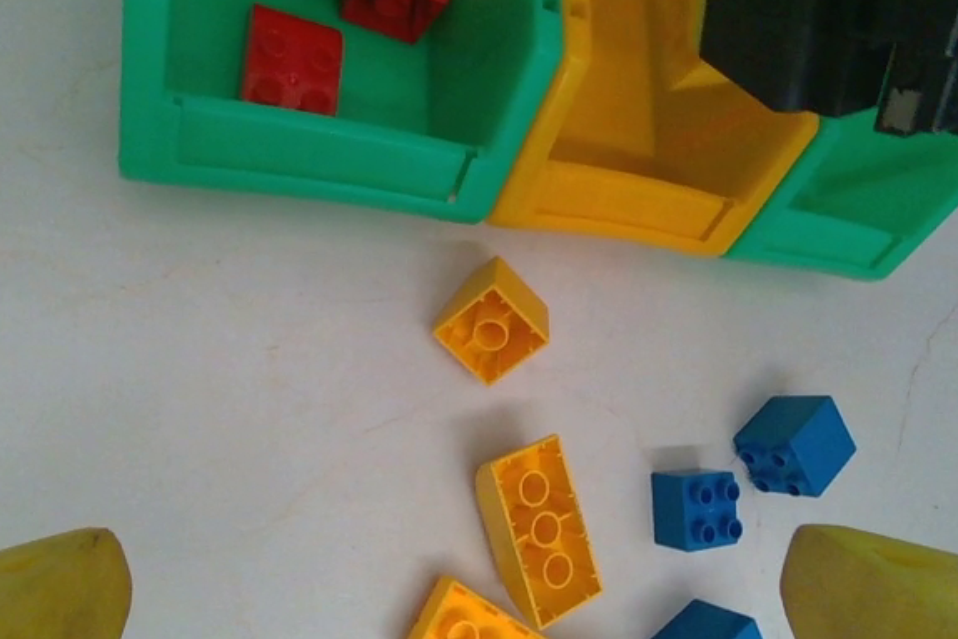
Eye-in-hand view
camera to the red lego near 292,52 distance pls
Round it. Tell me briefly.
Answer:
Somewhere near 9 in.
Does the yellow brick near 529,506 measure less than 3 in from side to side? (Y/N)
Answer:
Y
